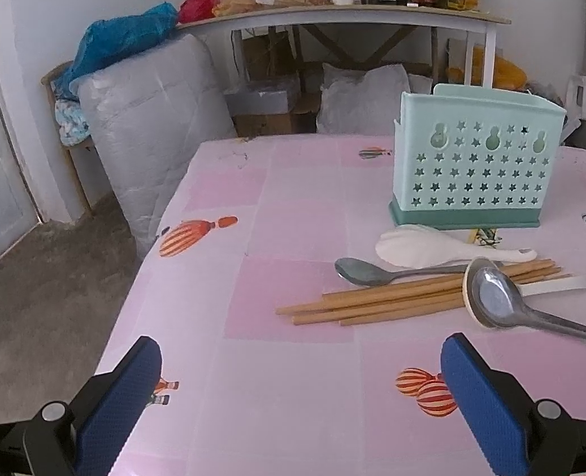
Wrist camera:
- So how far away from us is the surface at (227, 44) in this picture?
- 165cm
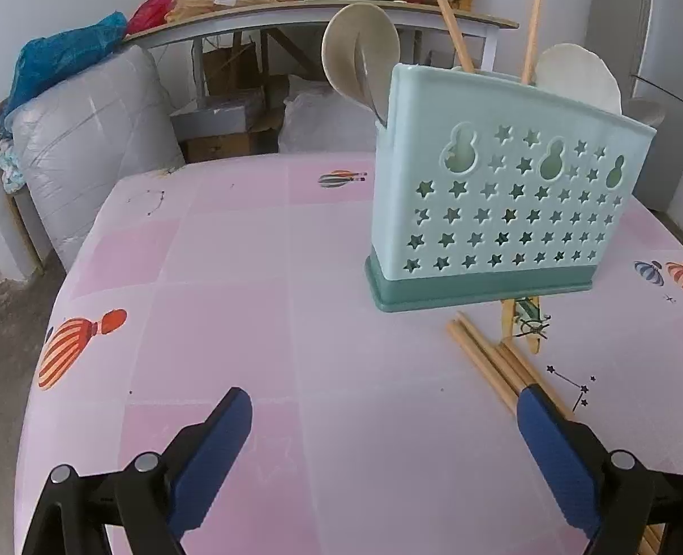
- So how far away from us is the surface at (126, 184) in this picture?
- 38cm
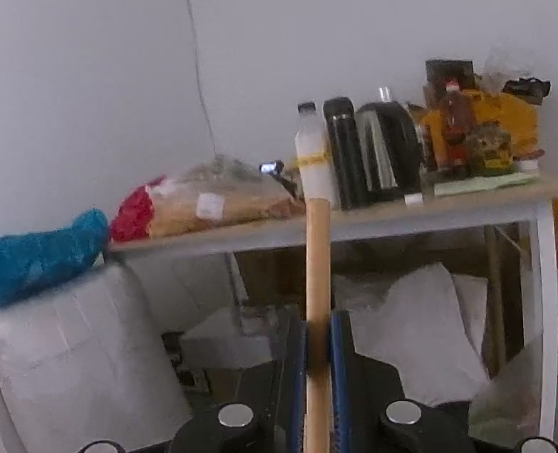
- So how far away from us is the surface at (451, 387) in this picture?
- 122cm
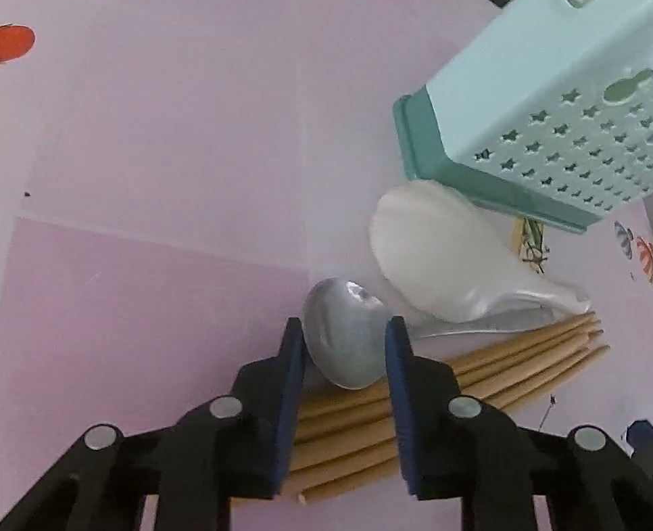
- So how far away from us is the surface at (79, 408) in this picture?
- 9cm
